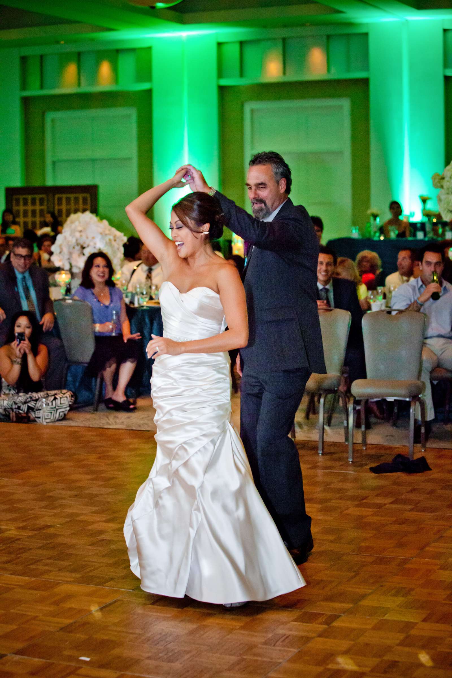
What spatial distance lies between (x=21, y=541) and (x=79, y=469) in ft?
4.35

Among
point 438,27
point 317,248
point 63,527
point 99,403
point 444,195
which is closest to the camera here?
point 317,248

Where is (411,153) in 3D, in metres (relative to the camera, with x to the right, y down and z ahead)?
(3.13, -3.13, 14.20)

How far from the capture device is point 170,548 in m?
2.91

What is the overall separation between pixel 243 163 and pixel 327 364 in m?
10.3

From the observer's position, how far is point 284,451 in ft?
10.7

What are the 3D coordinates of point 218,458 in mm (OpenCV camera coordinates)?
(-27, 430, 3012)

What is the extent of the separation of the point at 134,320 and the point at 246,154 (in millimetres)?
8579

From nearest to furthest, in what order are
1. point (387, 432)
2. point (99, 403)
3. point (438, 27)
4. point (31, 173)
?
point (387, 432)
point (99, 403)
point (438, 27)
point (31, 173)

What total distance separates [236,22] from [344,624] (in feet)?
42.0

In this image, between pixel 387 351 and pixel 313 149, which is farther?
pixel 313 149

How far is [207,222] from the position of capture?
9.82 ft

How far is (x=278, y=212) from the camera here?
3.24 m

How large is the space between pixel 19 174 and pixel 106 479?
12699 millimetres

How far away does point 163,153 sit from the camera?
15328mm

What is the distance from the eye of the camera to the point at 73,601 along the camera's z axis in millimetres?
3027

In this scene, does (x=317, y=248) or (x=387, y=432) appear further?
(x=387, y=432)

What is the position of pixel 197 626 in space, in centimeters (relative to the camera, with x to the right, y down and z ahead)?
(-9, 95, 278)

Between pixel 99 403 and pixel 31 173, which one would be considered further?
pixel 31 173

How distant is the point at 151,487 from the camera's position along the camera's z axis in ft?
10.1

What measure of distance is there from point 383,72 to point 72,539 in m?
12.1

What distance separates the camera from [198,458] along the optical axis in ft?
9.82

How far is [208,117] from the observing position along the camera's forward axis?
1516 centimetres
